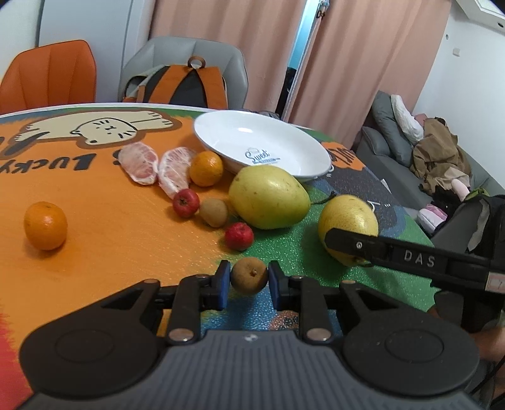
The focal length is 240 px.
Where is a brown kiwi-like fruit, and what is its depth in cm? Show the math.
Position in the image: (249, 276)
Edges: (249, 256), (249, 295)
Size in the image = 295 - 256 = 39 px
Physical size ≈ 2.3 cm
Depth = focal length * physical size / size in the image = 240 * 2.3 / 39 = 14.2 cm
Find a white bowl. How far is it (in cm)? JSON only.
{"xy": [246, 138], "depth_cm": 37.4}
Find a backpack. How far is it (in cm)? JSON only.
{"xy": [176, 84], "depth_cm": 64.6}
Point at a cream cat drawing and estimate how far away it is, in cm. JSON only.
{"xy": [97, 128], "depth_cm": 31.5}
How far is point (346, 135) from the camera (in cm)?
190.9
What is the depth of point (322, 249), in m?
0.237
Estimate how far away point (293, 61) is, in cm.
144.6
